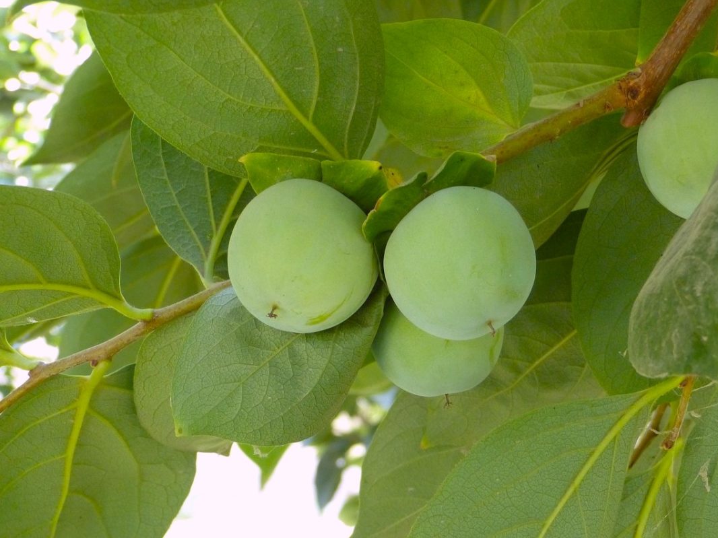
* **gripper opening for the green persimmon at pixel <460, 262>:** 5 cm
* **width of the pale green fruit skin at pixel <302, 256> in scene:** 5 cm
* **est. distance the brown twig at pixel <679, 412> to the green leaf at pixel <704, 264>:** 12 cm
